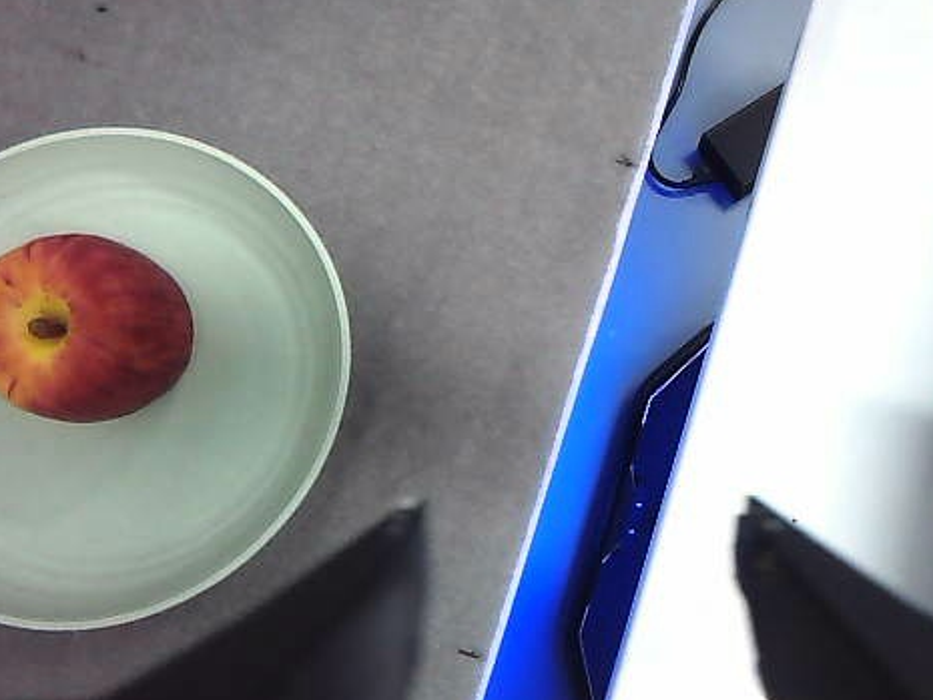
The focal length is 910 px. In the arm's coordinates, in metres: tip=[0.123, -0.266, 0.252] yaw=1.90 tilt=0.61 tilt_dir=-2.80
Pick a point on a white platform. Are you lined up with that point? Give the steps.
White platform: pixel (929, 263)
Going straight down, the gripper lands at: (589, 557)
Offset right in the picture ≈ 0.149 m
Offset up in the picture ≈ 0.124 m
Picture right, in the arm's axes = (cos(yaw), sin(yaw)) = (cos(1.90), sin(1.90)) = (-0.323, 0.946)
Picture up, in the arm's axes = (-sin(yaw), cos(yaw)) = (-0.946, -0.323)
Move = offset right × picture right + offset up × picture up = 0.149 × (-0.323, 0.946) + 0.124 × (-0.946, -0.323) = (-0.165, 0.101) m
Goal = tip + move = (0.123, -0.266) + (-0.165, 0.101) = (-0.042, -0.165) m
Length of the move = √((-0.165)² + 0.101²) = 0.193 m
Lined up (within 0.02 m)? 0.193 ≥ 0.02, so no
